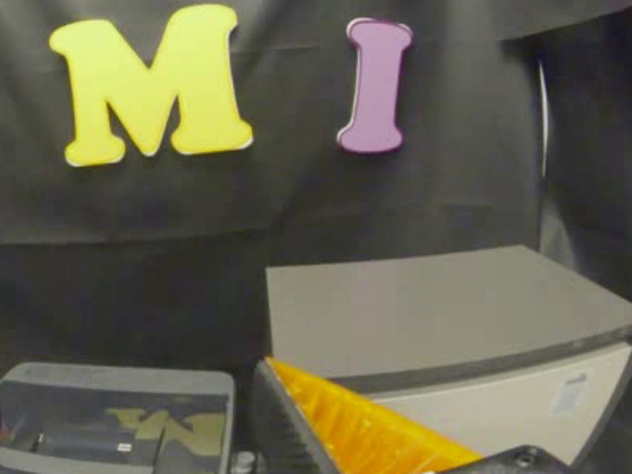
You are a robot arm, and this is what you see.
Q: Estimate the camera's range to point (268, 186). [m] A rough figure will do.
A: Approximately 0.71m.
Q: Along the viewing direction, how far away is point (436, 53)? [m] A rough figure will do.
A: Maybe 0.71m.
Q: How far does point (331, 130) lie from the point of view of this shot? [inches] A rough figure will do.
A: 28in or so.
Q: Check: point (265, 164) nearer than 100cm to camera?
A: Yes.
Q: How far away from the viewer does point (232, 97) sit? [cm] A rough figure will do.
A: I'd say 65cm.
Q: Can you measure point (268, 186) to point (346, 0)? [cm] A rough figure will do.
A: That's roughly 32cm.
